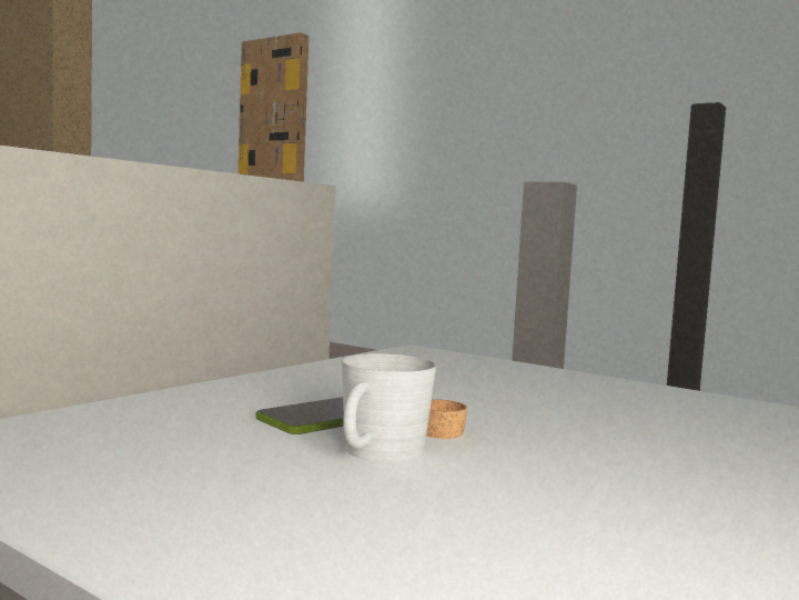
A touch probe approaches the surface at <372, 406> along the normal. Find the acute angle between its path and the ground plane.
roughly 5°
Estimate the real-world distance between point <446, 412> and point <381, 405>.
roughly 10.1cm
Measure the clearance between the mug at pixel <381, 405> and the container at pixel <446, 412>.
roughly 2.1cm
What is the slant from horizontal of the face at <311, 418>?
roughly 1°
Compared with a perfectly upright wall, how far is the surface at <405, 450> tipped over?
roughly 5°
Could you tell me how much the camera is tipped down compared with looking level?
roughly 6°
